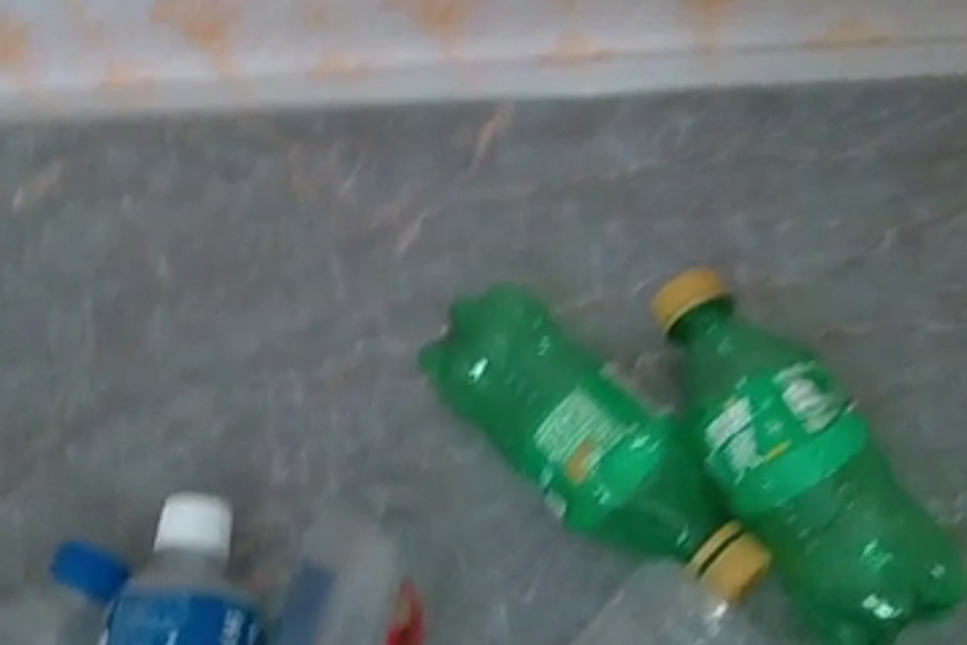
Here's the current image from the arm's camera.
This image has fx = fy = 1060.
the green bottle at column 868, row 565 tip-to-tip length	15.8 centimeters
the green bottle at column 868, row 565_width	5.8 centimeters
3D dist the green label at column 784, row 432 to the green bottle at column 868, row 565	5.3 centimeters
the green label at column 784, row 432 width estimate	5.7 centimeters
